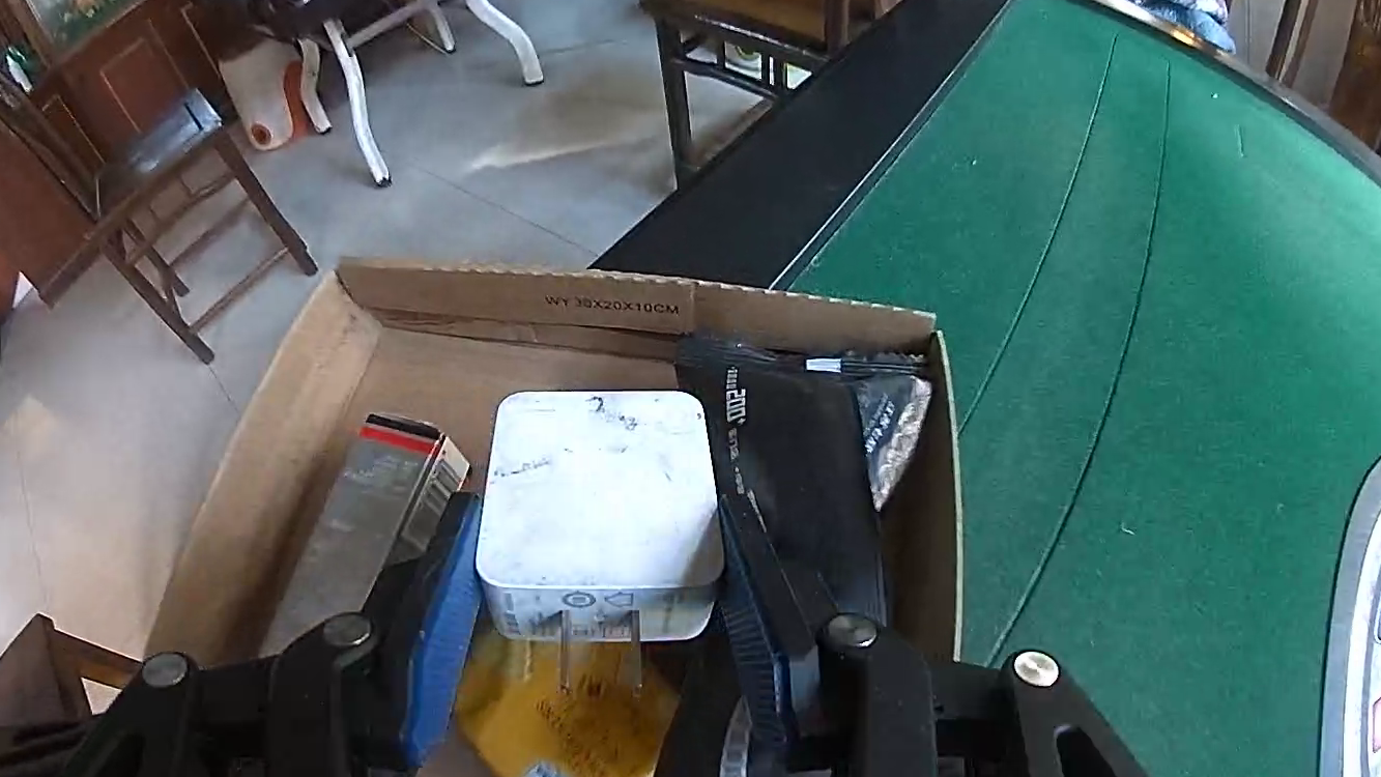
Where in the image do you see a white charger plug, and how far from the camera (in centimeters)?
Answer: (602, 512), 11 cm
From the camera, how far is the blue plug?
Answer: This photo doesn't show any blue plug.
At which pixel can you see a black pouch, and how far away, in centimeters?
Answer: (788, 470), 13 cm
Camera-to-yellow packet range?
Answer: 12 cm
